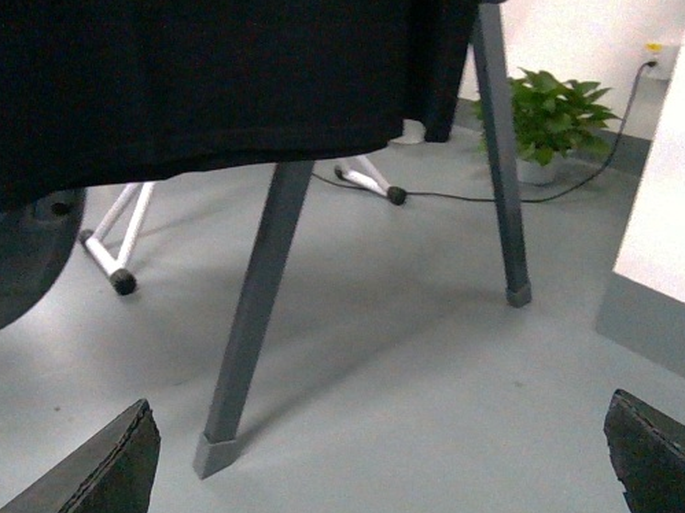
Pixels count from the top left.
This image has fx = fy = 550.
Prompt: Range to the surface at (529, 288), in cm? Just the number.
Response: 108.1

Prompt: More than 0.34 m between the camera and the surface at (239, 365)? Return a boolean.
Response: true

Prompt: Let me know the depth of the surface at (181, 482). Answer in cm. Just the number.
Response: 70.8

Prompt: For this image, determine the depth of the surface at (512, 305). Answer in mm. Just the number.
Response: 1083

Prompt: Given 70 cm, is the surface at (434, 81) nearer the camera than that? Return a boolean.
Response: true

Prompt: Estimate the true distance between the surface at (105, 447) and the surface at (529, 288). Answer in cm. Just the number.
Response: 107.8

